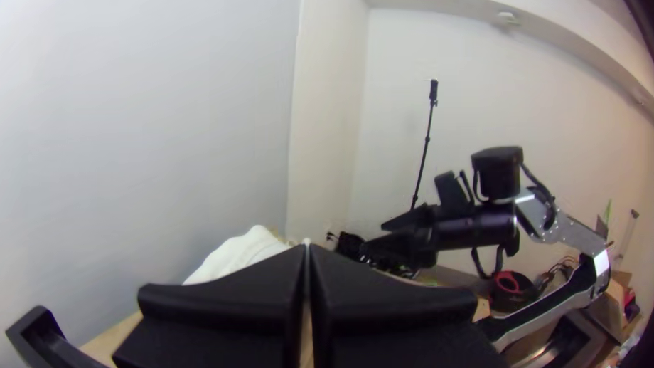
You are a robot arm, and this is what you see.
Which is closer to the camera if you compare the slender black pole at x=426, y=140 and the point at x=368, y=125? The slender black pole at x=426, y=140
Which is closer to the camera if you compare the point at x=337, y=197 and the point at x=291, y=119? The point at x=291, y=119
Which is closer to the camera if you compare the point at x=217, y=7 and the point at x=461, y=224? The point at x=461, y=224
